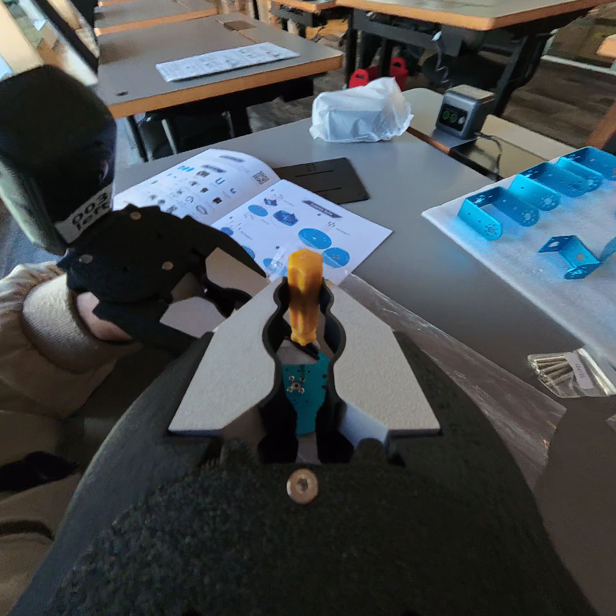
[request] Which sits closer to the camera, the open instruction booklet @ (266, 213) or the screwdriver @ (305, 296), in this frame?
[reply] The screwdriver.
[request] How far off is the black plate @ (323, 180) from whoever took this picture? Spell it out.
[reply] Forty-two centimetres.
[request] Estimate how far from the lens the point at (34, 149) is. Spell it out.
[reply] Nine centimetres.
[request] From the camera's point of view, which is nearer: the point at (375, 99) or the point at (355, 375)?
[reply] The point at (355, 375).
